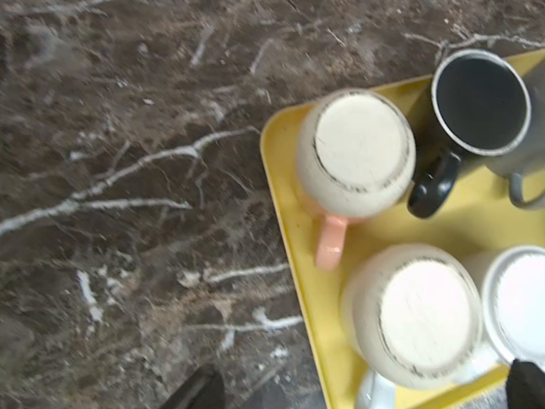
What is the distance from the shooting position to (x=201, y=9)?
1.216 ft

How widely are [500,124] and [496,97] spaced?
20mm

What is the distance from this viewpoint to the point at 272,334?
1.018 feet

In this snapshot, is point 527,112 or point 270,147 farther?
point 270,147

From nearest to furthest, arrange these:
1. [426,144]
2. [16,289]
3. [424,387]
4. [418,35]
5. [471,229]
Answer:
[424,387], [426,144], [471,229], [16,289], [418,35]

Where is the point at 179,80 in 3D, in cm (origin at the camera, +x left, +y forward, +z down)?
(8.0, 35.7, -10.7)

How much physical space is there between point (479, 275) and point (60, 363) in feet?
1.038

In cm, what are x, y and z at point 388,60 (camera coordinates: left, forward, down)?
(-12.0, 35.0, -14.0)

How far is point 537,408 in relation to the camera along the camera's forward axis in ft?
0.223

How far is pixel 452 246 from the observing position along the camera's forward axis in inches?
12.18

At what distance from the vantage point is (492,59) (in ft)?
0.779

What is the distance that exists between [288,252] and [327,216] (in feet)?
0.175

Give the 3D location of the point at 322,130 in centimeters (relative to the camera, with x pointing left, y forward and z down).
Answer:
(-3.5, 23.8, -4.6)

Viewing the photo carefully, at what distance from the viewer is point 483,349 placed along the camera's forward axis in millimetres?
229

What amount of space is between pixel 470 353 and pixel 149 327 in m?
0.239

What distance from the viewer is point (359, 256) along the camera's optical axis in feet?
1.026

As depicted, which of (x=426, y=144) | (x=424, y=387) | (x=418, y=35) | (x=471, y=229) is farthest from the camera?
(x=418, y=35)

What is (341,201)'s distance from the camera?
0.237 meters

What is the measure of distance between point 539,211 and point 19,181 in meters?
0.460

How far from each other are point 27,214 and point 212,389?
300 mm

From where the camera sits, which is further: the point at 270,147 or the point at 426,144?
the point at 270,147

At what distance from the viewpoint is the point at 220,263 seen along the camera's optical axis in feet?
1.062

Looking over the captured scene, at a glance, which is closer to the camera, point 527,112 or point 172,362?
point 527,112
